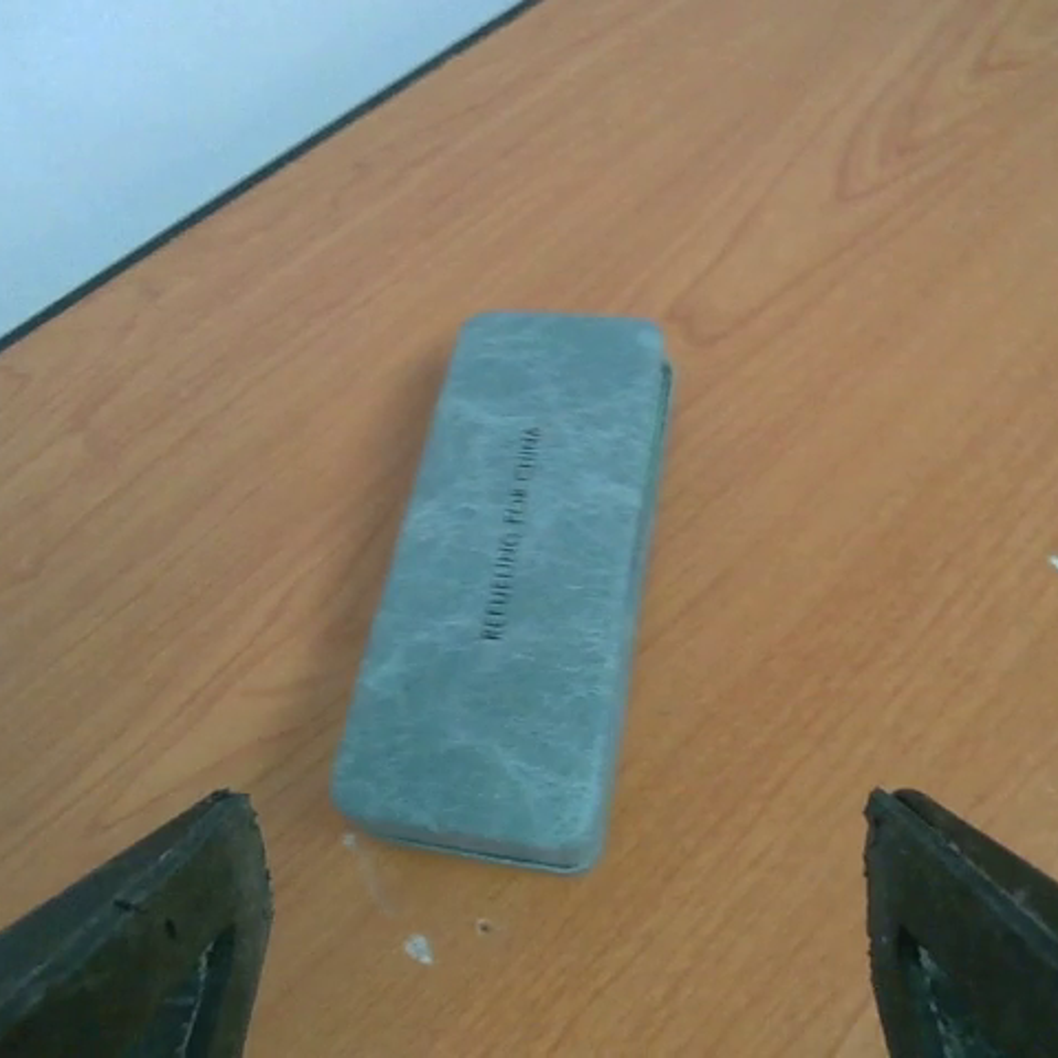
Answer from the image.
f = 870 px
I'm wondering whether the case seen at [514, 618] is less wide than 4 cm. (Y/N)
N.
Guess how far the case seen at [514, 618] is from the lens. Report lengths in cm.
22.0
